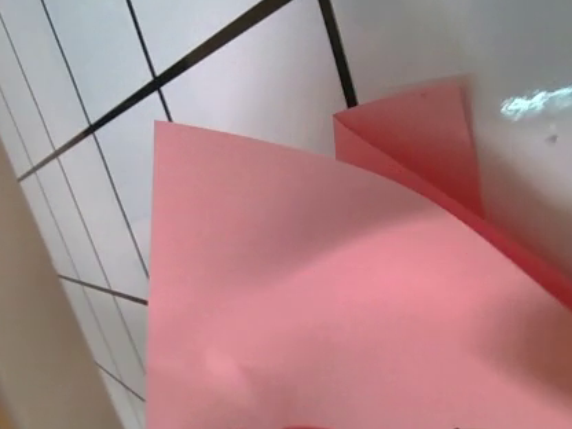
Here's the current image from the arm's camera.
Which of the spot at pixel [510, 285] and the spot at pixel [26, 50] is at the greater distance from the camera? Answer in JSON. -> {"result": "spot at pixel [26, 50]"}
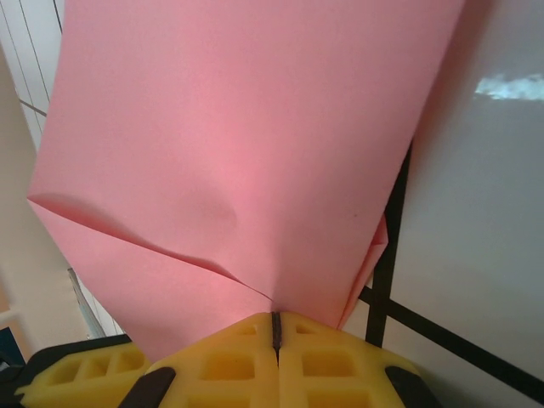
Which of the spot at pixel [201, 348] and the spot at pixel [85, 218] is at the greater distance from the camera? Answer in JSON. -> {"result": "spot at pixel [85, 218]"}
